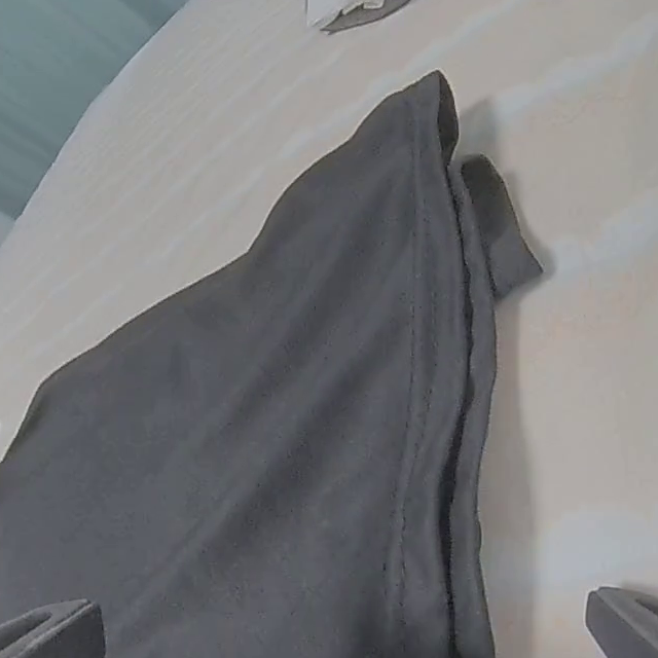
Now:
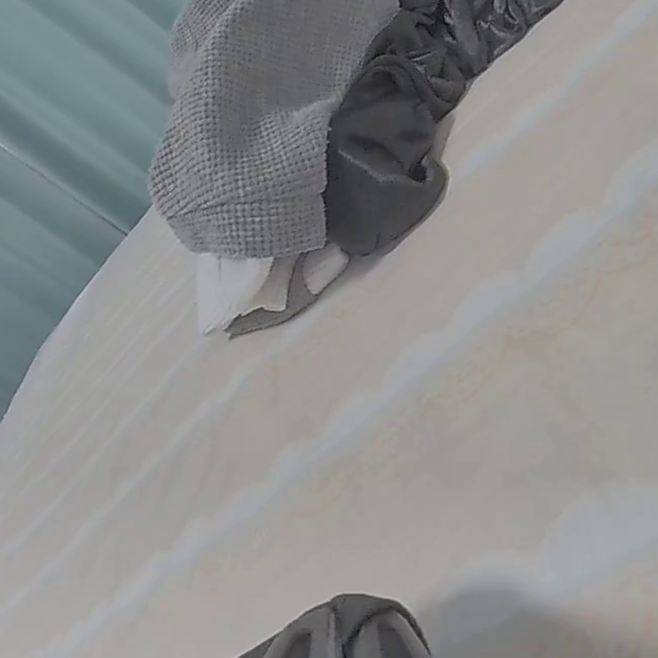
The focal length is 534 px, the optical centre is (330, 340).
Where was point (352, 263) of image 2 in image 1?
out of view
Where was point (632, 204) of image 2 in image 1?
out of view
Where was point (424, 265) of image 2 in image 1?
out of view
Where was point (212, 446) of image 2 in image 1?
[312, 95]
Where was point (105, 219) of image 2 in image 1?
out of view
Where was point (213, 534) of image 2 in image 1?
[314, 134]
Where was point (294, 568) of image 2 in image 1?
hidden
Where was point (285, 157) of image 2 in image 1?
out of view
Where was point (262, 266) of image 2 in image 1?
out of view
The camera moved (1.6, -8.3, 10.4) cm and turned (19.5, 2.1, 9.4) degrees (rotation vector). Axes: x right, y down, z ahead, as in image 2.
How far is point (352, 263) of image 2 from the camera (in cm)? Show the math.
Same point in image 1: out of view, so can't triangulate
Estimated depth ≈ 23.4 cm
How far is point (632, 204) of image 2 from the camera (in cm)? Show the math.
Same point in image 1: out of view, so can't triangulate
Estimated depth ≈ 12.9 cm
